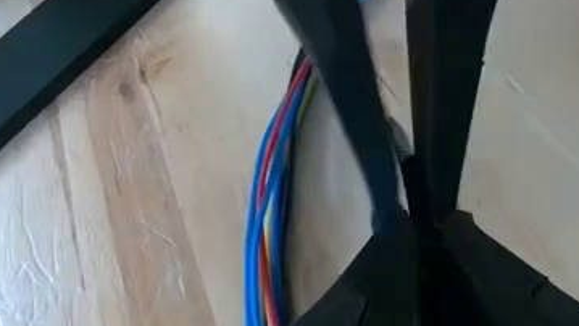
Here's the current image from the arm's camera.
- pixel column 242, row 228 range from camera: 19.3 cm
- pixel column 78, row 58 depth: 28.0 cm
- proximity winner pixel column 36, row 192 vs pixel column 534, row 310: pixel column 534, row 310
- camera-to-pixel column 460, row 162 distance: 10.1 cm
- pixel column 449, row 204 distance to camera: 10.3 cm
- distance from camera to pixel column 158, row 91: 25.4 cm
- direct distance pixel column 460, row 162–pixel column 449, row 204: 0.9 cm
